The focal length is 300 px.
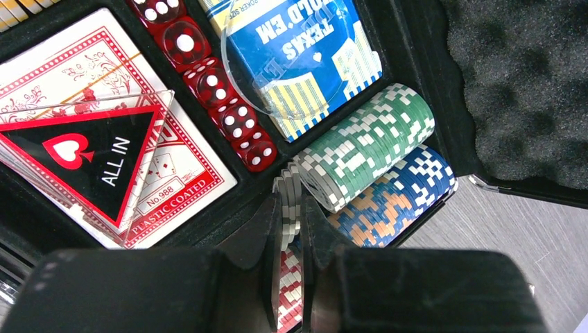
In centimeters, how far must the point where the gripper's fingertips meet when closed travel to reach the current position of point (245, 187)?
2.4

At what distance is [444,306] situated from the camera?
0.099 feet

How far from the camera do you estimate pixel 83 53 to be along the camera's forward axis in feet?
0.368

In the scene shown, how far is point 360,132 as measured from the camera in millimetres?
155

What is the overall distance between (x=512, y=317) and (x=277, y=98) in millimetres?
124

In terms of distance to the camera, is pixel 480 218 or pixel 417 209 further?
pixel 480 218

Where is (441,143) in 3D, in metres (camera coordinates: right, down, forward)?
(0.088, -0.014, 0.179)

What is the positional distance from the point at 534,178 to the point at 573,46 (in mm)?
83

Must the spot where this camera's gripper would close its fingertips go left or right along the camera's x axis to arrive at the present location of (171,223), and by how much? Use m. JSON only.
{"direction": "left", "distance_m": 0.056}

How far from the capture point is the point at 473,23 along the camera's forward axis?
5.73 inches

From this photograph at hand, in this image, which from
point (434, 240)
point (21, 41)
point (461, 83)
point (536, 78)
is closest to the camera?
point (21, 41)

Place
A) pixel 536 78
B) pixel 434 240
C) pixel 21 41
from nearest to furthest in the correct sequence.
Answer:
pixel 21 41
pixel 536 78
pixel 434 240

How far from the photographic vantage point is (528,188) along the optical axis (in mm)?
179

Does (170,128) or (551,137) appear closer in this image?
(170,128)

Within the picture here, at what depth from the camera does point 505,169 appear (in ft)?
0.607

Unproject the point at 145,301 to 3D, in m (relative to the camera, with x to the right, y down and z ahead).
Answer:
(-0.015, 0.014, 0.030)

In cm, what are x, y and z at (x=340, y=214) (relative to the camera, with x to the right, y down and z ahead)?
(2.7, 2.7, 17.5)

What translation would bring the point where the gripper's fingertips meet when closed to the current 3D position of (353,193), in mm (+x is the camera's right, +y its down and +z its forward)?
(34, -5, 7)

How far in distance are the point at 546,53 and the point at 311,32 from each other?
0.351ft

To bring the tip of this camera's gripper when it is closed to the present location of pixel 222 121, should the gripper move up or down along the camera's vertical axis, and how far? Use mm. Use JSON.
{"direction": "up", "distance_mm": 39}

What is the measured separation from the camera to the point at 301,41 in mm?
137

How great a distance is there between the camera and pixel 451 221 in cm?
27.2

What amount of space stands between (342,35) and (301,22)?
0.89 inches

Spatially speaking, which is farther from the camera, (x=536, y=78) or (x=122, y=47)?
(x=536, y=78)

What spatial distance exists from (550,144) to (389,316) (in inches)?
7.27

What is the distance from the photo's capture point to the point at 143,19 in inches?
4.58

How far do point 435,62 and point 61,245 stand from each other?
198 mm
